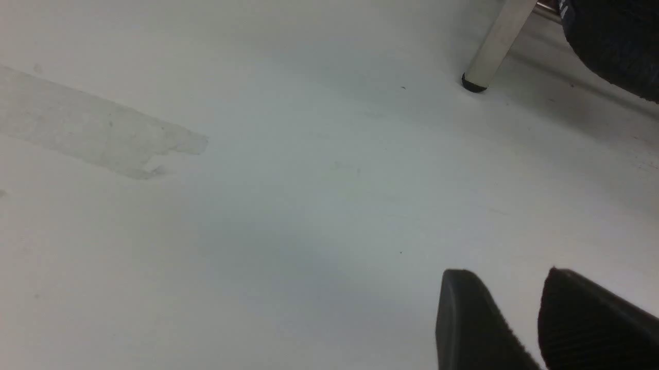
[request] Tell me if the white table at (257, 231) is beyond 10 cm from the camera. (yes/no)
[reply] Yes
